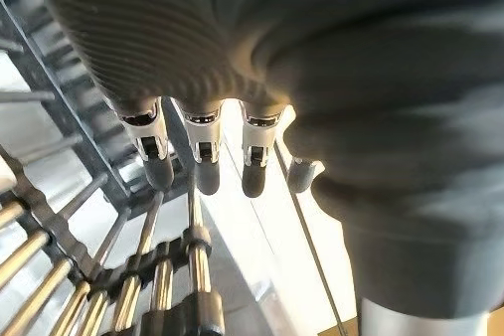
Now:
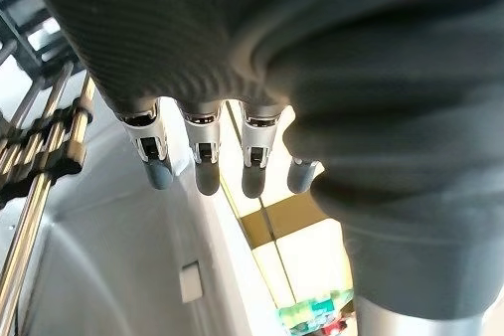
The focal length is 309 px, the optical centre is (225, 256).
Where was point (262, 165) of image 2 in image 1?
on the gripper
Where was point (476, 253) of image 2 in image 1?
on the gripper
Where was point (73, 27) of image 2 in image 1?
on the gripper
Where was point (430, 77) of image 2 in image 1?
on the gripper
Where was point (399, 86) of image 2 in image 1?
on the gripper
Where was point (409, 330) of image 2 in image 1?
on the gripper
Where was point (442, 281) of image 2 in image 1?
on the gripper
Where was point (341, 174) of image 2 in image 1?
on the gripper
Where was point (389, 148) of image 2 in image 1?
on the gripper
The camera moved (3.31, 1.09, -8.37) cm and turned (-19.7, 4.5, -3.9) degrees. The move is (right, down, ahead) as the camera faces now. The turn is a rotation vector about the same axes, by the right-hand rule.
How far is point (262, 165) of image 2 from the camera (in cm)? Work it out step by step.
Same point in image 1: it moves with the camera, so can't triangulate
Estimated depth ≈ 16.6 cm
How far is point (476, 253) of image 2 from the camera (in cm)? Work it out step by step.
Same point in image 1: it moves with the camera, so can't triangulate
Estimated depth ≈ 5.2 cm
